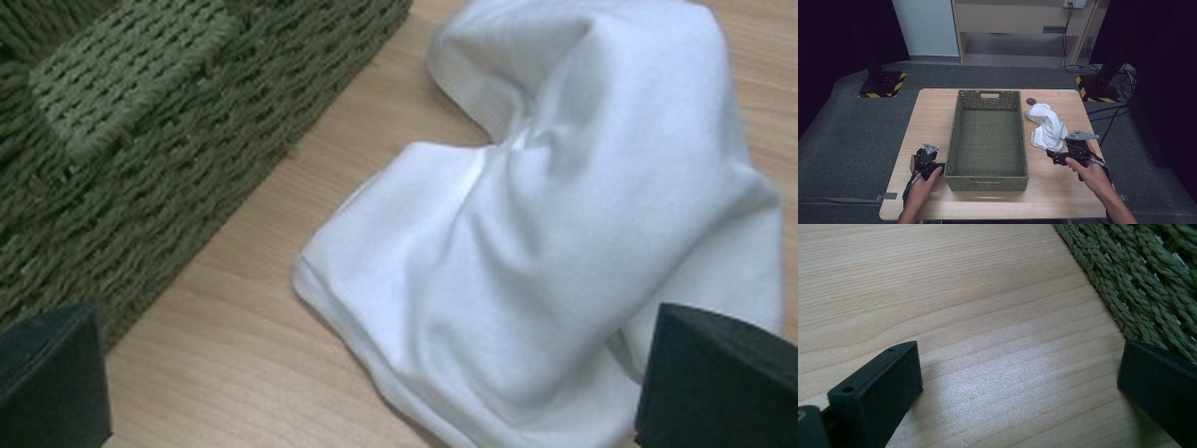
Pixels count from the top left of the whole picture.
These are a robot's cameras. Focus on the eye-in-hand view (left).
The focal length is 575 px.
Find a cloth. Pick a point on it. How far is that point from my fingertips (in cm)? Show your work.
Where the fingertips would meet: pixel (365, 317), depth ≈ 11.2 cm
Cloth: pixel (557, 233), depth ≈ 16.4 cm
Forward = object depth - fingertip depth = 16.4 - 11.2 = 5.2 cm
Right of the fingertips ≈ 5.9 cm
Down from the fingertips ≈ -2.1 cm
Total distance = sqrt(forward^2 + right^2 + down^2) = sqrt(5.2^2 + 5.9^2 + (-2.1)^2) = 8.1 cm
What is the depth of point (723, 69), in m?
0.17
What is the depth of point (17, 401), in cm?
6.7
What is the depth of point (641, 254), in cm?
15.7
